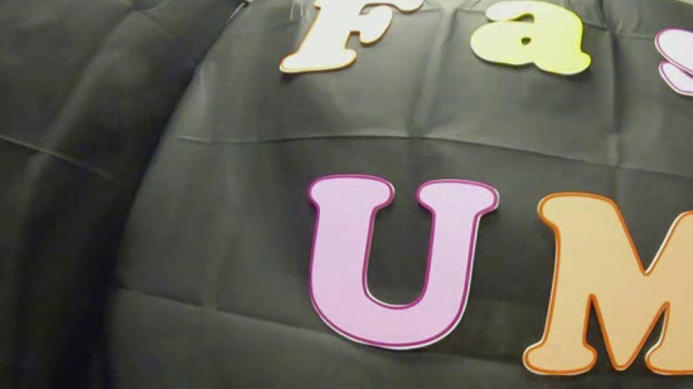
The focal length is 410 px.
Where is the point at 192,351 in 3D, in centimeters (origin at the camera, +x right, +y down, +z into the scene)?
(-28.6, 28.7, 61.6)

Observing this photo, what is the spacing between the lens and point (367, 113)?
2.357ft

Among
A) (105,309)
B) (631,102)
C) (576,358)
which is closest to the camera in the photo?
(576,358)

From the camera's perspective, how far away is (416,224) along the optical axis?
0.598 metres

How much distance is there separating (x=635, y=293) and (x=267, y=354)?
1.907ft

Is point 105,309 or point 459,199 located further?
point 105,309

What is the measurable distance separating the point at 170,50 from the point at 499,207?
2.702 ft

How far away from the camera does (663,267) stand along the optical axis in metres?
0.444

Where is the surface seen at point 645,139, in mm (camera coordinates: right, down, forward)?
(482, -140, 532)

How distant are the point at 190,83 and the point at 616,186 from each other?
93.0 centimetres

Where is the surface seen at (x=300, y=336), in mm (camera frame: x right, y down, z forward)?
(-79, 244, 582)

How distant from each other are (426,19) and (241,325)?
76.4 centimetres

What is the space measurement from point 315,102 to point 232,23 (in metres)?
0.483

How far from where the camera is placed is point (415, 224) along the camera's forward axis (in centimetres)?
59.9

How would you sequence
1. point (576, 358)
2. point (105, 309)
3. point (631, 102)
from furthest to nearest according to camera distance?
point (105, 309)
point (631, 102)
point (576, 358)

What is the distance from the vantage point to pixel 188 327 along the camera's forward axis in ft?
2.090

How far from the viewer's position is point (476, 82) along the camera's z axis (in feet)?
2.206

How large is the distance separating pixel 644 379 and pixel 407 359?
36.6cm

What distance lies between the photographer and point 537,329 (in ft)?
1.562

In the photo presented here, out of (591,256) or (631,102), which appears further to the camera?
(631,102)

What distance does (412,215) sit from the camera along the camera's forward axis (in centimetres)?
60.6

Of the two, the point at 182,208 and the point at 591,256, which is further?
the point at 182,208

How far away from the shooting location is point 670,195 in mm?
480
